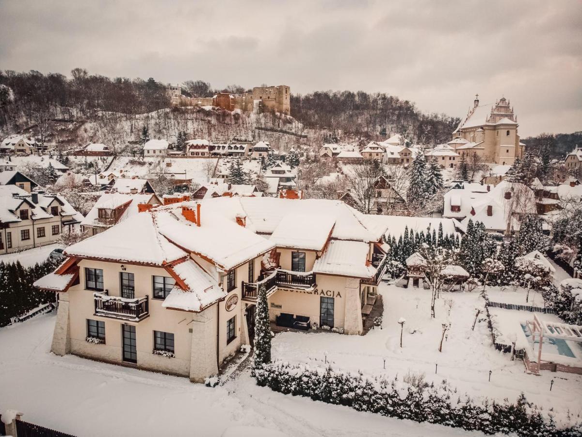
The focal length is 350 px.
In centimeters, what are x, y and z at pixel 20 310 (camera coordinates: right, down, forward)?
(-1292, 436, 1686)

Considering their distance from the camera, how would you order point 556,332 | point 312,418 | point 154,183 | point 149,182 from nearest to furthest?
point 312,418, point 556,332, point 149,182, point 154,183

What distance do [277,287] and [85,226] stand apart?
24.2 metres

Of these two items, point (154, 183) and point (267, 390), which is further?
point (154, 183)

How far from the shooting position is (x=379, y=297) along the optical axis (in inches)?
831

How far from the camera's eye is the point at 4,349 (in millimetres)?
14061

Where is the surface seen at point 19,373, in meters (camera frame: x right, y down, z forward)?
(-9.54, 5.45, 12.43)

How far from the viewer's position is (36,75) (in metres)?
69.1

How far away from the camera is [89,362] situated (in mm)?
13384

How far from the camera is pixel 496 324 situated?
1623 centimetres

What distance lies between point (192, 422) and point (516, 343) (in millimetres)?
12492

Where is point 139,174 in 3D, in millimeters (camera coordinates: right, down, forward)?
(-31845, -9321, 74286)

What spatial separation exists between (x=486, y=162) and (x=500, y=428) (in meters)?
70.8

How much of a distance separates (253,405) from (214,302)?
342 centimetres

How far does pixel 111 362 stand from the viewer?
13486 millimetres

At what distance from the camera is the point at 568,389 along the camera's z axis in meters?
11.8

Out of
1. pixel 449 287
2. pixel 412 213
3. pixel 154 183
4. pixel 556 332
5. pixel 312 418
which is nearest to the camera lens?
pixel 312 418

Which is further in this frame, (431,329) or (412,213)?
(412,213)

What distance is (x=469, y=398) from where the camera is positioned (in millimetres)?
10168

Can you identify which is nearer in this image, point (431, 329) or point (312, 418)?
point (312, 418)

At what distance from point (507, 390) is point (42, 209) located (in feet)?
120

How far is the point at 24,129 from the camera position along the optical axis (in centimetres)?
7545

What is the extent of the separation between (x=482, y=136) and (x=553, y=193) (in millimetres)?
39213
